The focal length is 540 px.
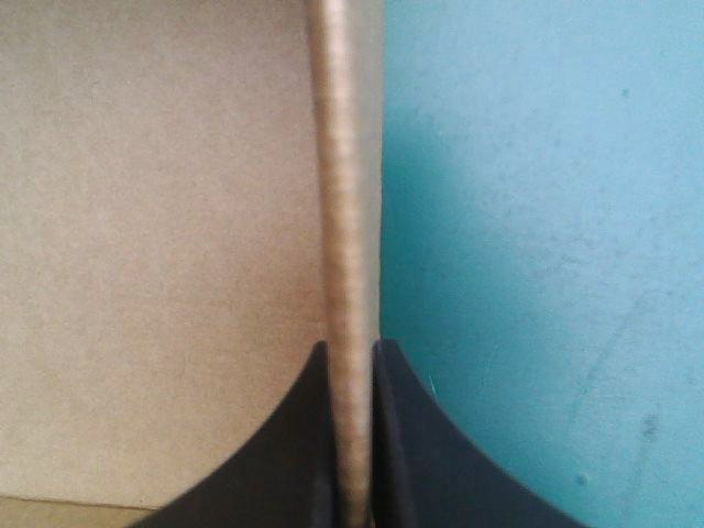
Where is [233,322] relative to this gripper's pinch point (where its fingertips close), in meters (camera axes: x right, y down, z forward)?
(-0.037, -0.006, 0.044)

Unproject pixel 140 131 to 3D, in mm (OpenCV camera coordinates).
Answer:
(-59, -30, 154)

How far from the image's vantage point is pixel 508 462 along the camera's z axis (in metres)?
0.258

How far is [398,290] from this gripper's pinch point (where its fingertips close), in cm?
14.9

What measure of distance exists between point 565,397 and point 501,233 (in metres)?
0.081

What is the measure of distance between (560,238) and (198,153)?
0.173m

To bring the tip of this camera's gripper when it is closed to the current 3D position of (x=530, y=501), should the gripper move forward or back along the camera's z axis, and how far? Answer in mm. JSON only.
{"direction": "back", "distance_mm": 57}

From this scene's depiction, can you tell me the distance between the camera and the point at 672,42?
239 millimetres

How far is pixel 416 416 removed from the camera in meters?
0.087

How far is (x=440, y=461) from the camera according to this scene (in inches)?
2.94

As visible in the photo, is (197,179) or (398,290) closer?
(197,179)

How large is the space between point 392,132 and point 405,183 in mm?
26

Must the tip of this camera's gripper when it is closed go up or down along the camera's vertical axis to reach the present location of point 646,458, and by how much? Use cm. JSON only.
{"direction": "down", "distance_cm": 6.6}

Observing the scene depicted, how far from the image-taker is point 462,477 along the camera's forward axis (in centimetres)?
7.1

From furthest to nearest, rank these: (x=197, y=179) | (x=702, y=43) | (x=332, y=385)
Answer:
1. (x=702, y=43)
2. (x=197, y=179)
3. (x=332, y=385)

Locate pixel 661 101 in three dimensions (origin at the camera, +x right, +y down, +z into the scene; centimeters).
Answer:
(13.6, -6.0, 24.1)

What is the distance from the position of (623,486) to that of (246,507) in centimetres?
24.3

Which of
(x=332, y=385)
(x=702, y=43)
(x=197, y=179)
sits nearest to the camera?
(x=332, y=385)

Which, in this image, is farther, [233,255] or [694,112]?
[694,112]

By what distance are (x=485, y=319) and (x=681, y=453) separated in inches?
3.97

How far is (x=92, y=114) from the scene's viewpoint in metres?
0.155

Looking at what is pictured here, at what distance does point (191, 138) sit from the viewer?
0.152 metres

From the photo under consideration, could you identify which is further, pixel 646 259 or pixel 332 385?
pixel 646 259

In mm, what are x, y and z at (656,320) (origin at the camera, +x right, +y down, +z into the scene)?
(136, 37, 244)

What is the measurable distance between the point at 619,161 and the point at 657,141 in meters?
0.017

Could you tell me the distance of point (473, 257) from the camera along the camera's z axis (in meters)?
0.262

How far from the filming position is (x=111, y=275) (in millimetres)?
167
